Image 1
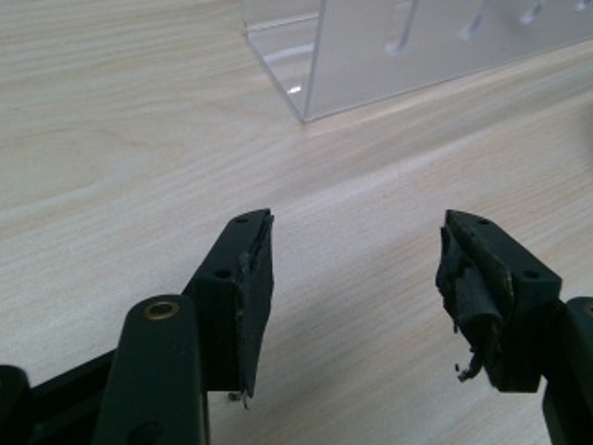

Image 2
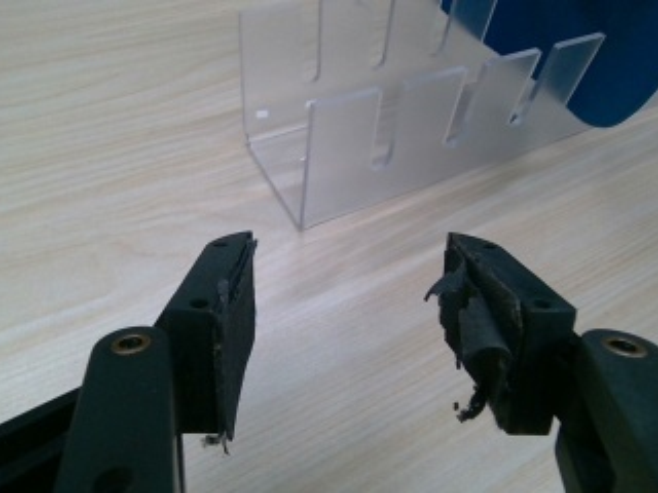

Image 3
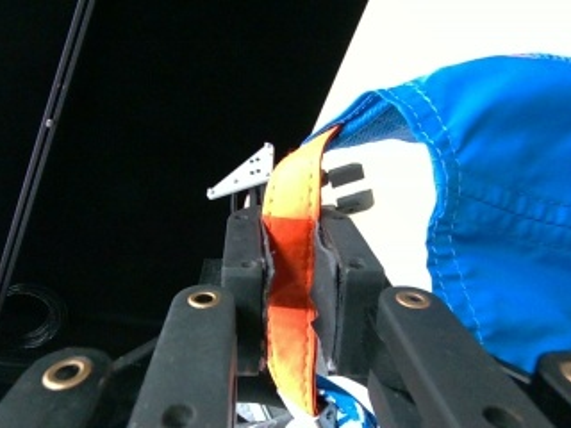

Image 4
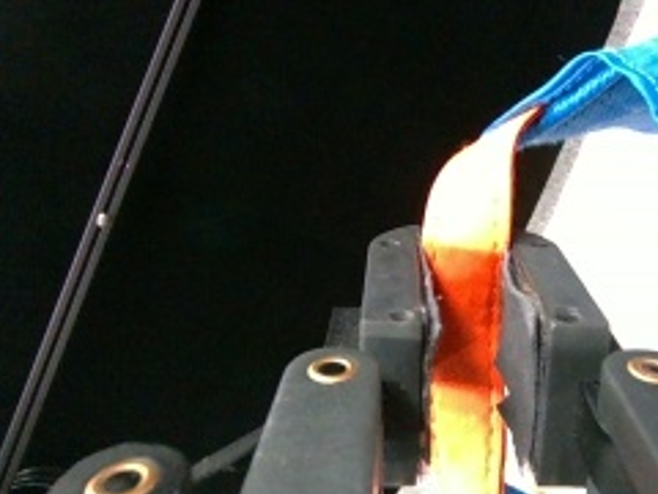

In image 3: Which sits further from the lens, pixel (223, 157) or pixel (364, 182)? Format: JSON {"value": "pixel (223, 157)"}
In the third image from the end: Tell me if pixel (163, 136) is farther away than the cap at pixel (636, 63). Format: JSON {"value": true}
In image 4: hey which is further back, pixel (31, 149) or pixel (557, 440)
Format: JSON {"value": "pixel (31, 149)"}
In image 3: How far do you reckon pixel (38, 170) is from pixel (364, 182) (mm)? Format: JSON {"value_mm": 960}
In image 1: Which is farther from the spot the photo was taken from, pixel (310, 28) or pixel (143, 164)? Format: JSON {"value": "pixel (310, 28)"}
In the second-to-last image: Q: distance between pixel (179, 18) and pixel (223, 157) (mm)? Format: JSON {"value_mm": 423}
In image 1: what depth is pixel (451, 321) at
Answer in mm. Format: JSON {"value_mm": 132}
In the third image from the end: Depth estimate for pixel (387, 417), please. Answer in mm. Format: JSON {"value_mm": 155}
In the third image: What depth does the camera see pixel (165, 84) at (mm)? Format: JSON {"value_mm": 1106}
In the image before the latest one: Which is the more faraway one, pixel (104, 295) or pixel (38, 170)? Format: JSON {"value": "pixel (104, 295)"}
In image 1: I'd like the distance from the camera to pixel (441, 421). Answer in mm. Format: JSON {"value_mm": 116}
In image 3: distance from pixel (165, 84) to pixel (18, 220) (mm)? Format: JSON {"value_mm": 578}
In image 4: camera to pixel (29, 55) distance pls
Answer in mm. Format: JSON {"value_mm": 1045}
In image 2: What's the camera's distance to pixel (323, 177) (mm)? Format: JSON {"value_mm": 178}
